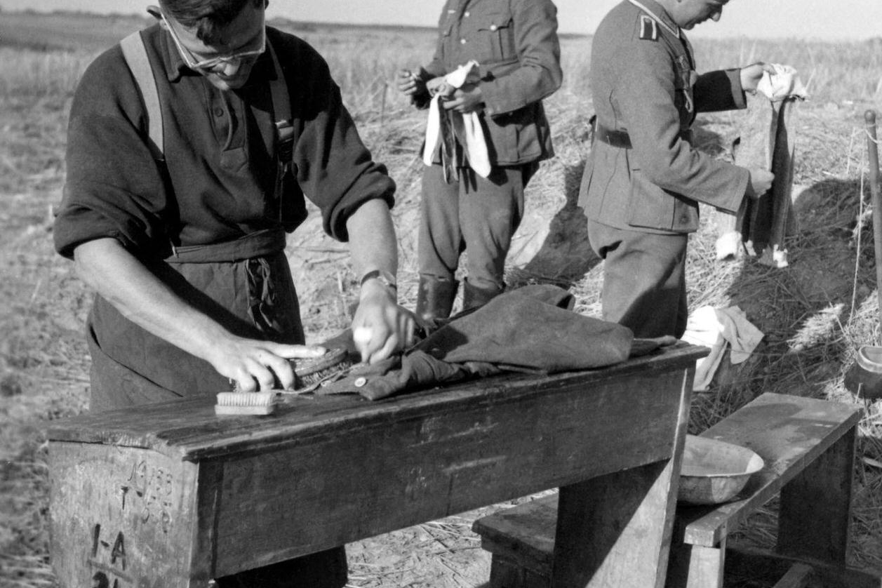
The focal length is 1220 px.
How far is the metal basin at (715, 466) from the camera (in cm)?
346.1
